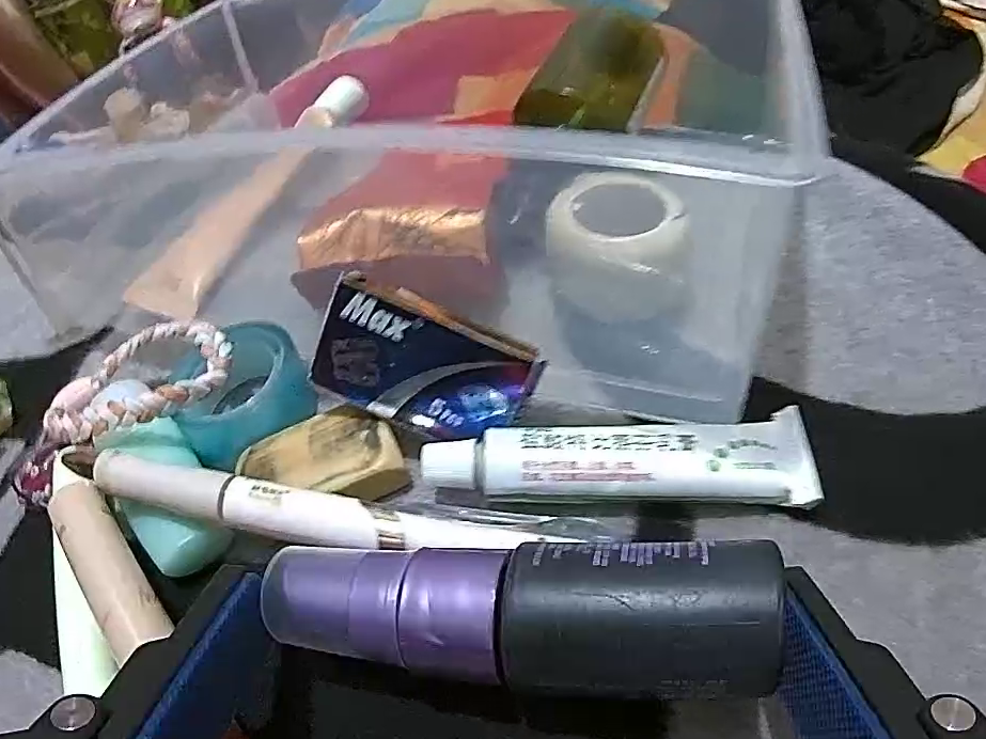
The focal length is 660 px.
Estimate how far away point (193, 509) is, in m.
0.130
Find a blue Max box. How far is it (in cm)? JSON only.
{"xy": [440, 374], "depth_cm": 14.4}
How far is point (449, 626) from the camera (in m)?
0.098
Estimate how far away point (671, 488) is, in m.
0.132
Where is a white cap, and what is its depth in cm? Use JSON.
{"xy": [452, 460], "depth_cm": 13.6}
